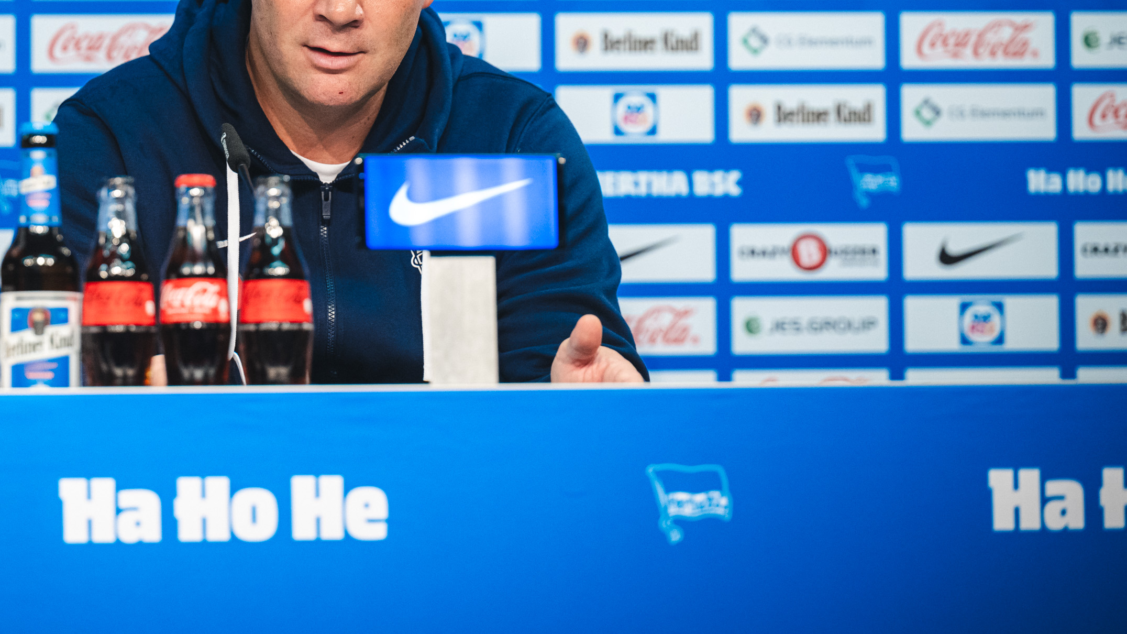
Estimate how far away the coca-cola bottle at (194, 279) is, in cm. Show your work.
Endpoints: (194, 173), (194, 385)
Physical span ≈ 16.3 cm
Span in the image = 385 − 173 = 212 px
Focal length ≈ 5520 px
Distance from the camera = focal length × physical span / span in the image = 5520 × 16.3 / 212 = 424.4 cm
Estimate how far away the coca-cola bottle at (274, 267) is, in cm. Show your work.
Endpoints: (276, 174), (274, 384)
Physical span ≈ 16.1 cm
Span in the image = √((276 − 274)² + (384 − 174)²) = 210 px
Distance from the camera = focal length × physical span / span in the image = 5520 × 16.1 / 210 = 423.2 cm
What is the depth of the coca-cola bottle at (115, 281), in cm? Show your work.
Endpoints: (119, 177), (119, 385)
Physical span ≈ 16.0 cm
Span in the image = 385 − 177 = 208 px
Distance from the camera = focal length × physical span / span in the image = 5520 × 16.0 / 208 = 424.6 cm
